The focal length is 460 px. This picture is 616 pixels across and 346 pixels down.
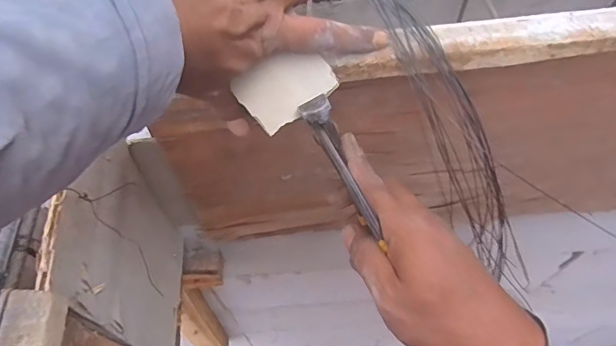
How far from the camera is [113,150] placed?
0.37 meters

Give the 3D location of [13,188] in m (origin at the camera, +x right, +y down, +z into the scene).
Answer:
(-0.099, 0.005, 0.148)

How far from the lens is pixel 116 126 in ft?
0.61

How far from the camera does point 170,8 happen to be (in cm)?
19.1

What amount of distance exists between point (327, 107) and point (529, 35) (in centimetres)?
15.0

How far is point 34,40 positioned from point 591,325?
1383 mm

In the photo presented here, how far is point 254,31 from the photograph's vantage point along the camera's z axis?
10.20 inches

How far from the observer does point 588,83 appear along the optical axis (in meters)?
0.39

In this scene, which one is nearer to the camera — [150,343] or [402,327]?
[402,327]

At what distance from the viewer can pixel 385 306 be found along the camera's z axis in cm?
28.8

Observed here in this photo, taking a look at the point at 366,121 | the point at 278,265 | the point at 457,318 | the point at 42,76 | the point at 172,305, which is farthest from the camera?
the point at 278,265

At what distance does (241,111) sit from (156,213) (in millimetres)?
235

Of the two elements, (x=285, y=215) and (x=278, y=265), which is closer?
(x=285, y=215)

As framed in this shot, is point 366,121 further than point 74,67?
Yes

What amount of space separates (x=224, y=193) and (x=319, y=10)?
0.21 meters

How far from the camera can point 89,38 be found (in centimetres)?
16.1

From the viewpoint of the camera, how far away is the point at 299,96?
0.31m

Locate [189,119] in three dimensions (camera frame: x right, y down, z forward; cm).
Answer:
(-10.1, -4.6, 38.1)

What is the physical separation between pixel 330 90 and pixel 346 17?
175 mm

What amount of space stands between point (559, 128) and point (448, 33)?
17.7cm

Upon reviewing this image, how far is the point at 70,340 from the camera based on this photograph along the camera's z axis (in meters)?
0.29

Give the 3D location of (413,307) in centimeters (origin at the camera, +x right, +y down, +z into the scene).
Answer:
(6.1, 7.9, 27.5)

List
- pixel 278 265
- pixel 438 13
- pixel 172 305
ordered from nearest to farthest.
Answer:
pixel 438 13 → pixel 172 305 → pixel 278 265
